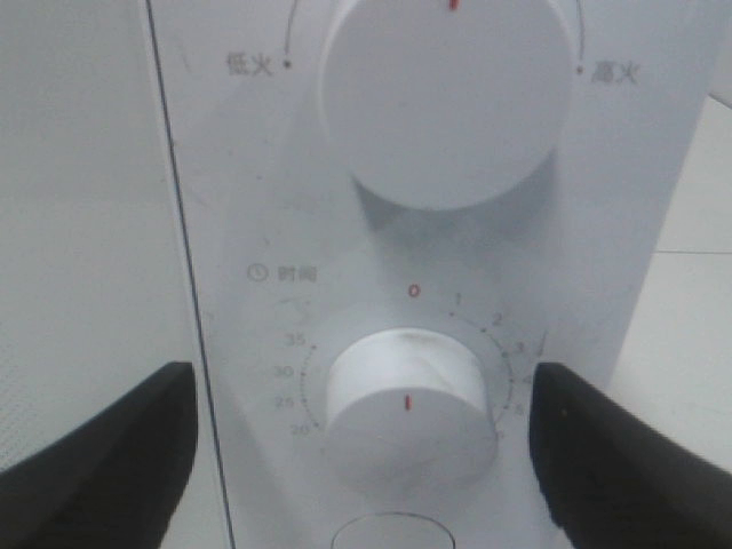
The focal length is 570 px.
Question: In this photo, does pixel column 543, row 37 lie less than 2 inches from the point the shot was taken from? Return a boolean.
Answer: False

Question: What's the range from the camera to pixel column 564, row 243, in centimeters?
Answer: Roughly 11.2 centimeters.

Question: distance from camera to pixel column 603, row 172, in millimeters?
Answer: It's about 104 millimeters away.

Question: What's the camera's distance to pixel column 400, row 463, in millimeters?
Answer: I'd say 121 millimeters.

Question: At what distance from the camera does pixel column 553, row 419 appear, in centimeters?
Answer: 11.0 centimeters or so.

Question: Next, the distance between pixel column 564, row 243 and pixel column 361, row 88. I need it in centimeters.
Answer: Roughly 5.5 centimeters.

